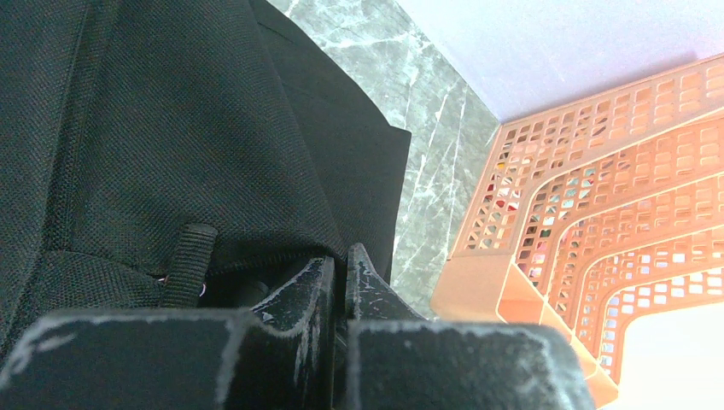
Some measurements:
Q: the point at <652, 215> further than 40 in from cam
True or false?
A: false
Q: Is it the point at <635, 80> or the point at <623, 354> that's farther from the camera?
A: the point at <623, 354>
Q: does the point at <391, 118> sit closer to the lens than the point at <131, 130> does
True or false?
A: false
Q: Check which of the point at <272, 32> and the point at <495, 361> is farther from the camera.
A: the point at <272, 32>
